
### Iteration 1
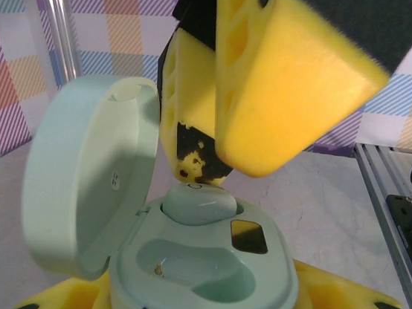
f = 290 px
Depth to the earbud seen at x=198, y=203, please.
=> 3.1 inches
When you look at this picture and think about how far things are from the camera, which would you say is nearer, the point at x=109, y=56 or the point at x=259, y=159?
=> the point at x=259, y=159
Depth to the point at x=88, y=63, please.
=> 30.4 inches

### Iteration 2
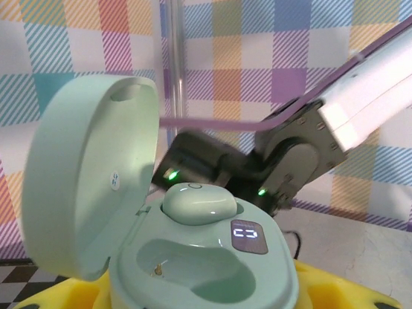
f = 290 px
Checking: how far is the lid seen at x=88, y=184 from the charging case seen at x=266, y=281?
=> 1.7 inches
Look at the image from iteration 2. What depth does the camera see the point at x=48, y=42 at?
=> 22.2 inches
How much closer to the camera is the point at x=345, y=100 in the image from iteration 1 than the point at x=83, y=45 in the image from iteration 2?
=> 22.4 inches
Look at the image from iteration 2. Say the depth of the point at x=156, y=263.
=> 2.4 inches
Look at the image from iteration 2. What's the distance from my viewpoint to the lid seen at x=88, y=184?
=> 2.6 inches
